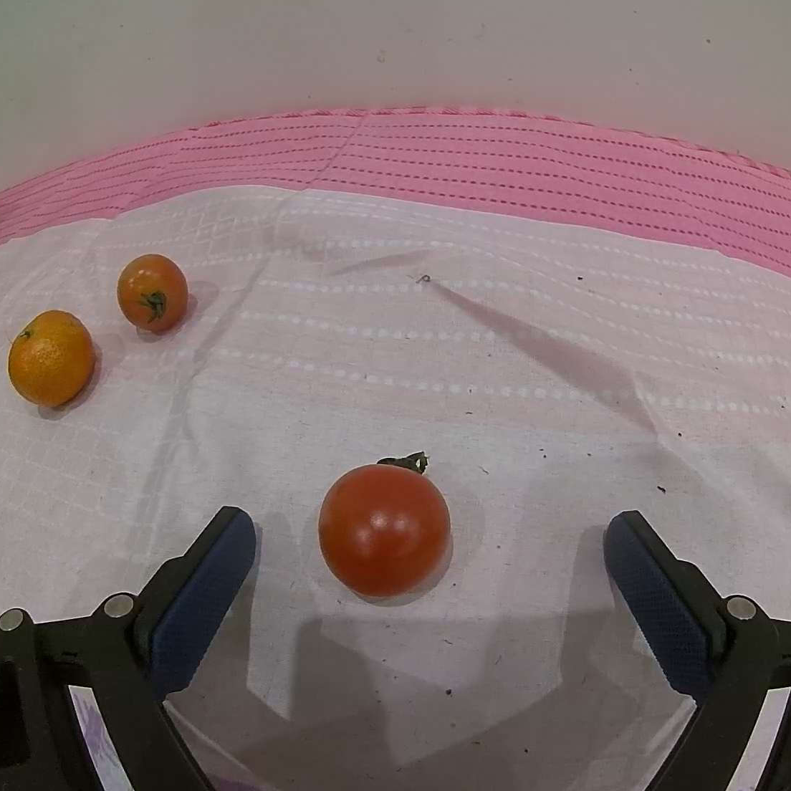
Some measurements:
**What gripper opening do I need for the red tomato located at column 385, row 521?
A) 29 mm
B) 18 mm
C) 47 mm**
A

**Is it the red tomato located at column 385, row 521 or the small orange tomato located at column 150, row 285 that's farther from the camera?
A) the red tomato
B) the small orange tomato**
B

**Please determine how far apart the red tomato located at column 385, row 521 and the small orange tomato located at column 150, row 285 are.
A) 127 mm
B) 255 mm**
A

